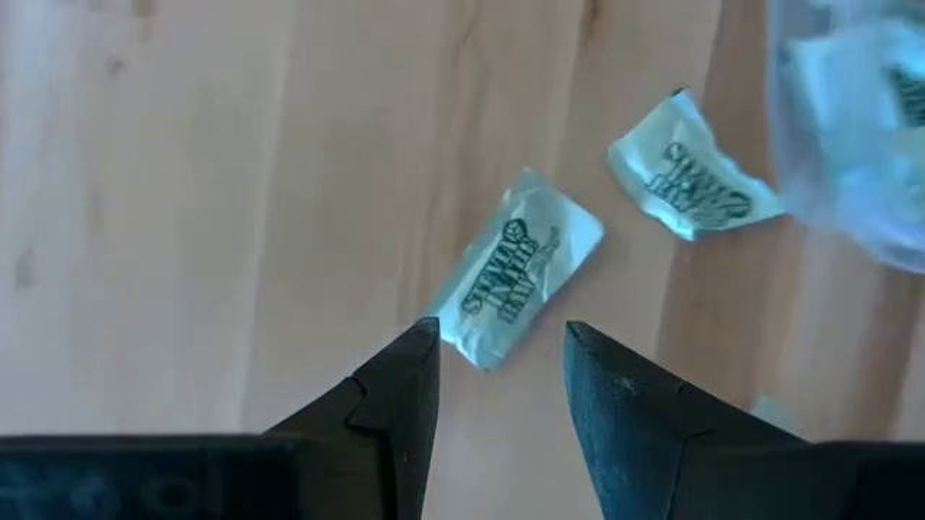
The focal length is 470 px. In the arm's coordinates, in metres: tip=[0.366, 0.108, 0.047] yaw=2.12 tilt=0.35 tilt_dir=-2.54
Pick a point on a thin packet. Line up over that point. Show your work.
Thin packet: at (525, 254)
Going straight down, the gripper lands at: (500, 324)
Gap right in the image ~ 0.009 m
Gap up in the image ~ 0.022 m
Image right, in the arm's axes = (cos(yaw), sin(yaw)) = (cos(2.12), sin(2.12)) = (-0.522, 0.853)
Image up, in the arm's axes = (-sin(yaw), cos(yaw)) = (-0.853, -0.522)
Move = gap right * image right + gap up * image up = 0.009 * (-0.522, 0.853) + 0.022 * (-0.853, -0.522) = (-0.023, -0.004) m
New position = tip + move = (0.366, 0.108) + (-0.023, -0.004) = (0.343, 0.104) m
Length of the move = sqrt((-0.023)**2 + (-0.004)**2) = 0.023 m
Lined up to begin with (within 0.02 m)? 0.023 >= 0.02, so no
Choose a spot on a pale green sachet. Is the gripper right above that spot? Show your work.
Pale green sachet: at (685, 182)
Going straight down, the gripper lands at: (500, 324)
Gap right in the image ~ 0.059 m
Gap up in the image ~ 0.045 m
Image right, in the arm's axes = (cos(yaw), sin(yaw)) = (cos(2.12), sin(2.12)) = (-0.522, 0.853)
Image up, in the arm's axes = (-sin(yaw), cos(yaw)) = (-0.853, -0.522)
Move = gap right * image right + gap up * image up = 0.059 * (-0.522, 0.853) + 0.045 * (-0.853, -0.522) = (-0.069, 0.027) m
New position = tip + move = (0.366, 0.108) + (-0.069, 0.027) = (0.297, 0.135) m
Length of the move = sqrt((-0.069)**2 + 0.027**2) = 0.074 m
Lined up (within 0.02 m)? 0.074 >= 0.02, so no
